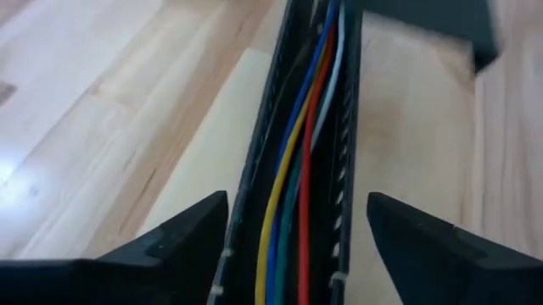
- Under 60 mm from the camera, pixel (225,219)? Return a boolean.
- False
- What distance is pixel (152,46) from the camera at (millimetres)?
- About 218 mm.
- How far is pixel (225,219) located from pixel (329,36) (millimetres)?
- About 136 mm.
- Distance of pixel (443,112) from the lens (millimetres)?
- About 196 mm.
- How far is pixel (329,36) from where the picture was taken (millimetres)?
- About 176 mm.
